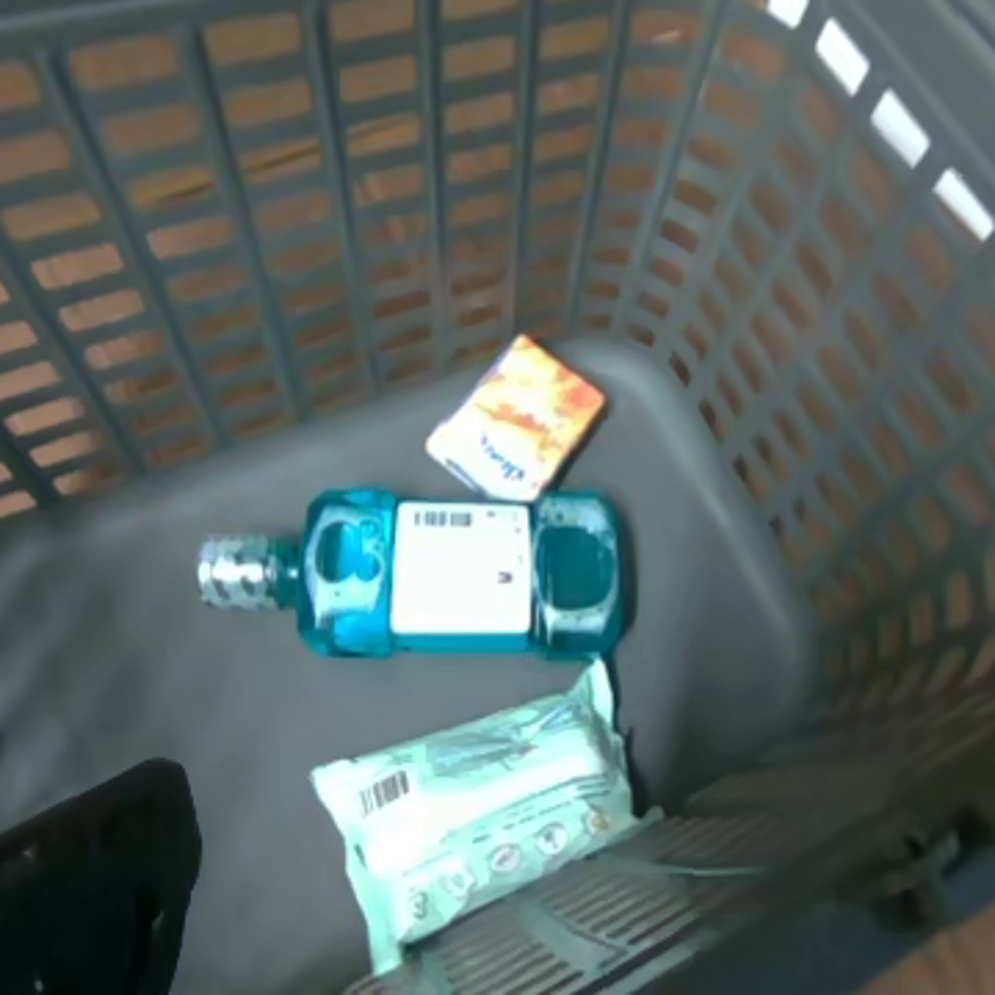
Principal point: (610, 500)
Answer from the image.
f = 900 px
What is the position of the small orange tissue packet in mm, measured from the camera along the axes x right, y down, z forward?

(-50, -26, 415)

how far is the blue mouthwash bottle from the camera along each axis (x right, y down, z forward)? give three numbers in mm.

(-83, 32, 374)

